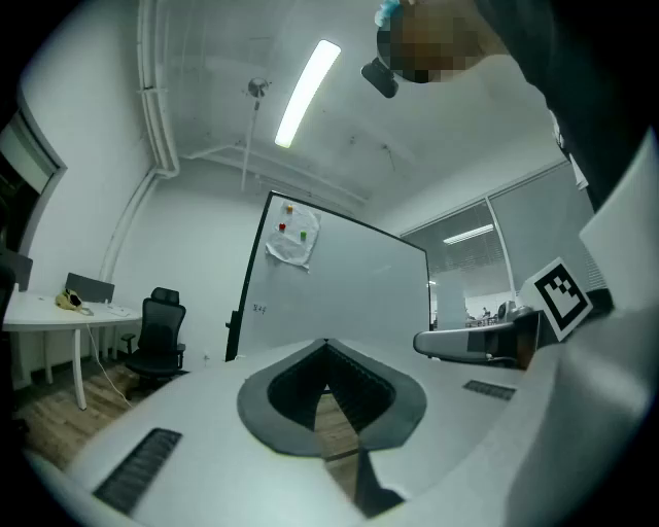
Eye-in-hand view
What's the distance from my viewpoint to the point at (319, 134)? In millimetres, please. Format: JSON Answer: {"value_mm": 1989}
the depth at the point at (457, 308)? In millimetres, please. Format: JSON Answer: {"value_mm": 1380}
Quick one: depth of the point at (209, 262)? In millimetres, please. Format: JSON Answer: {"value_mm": 1866}
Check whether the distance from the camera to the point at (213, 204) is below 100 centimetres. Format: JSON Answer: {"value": false}
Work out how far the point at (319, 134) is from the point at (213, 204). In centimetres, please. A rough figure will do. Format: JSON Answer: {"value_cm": 199}
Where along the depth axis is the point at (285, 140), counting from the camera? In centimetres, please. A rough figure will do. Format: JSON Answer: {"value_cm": 146}
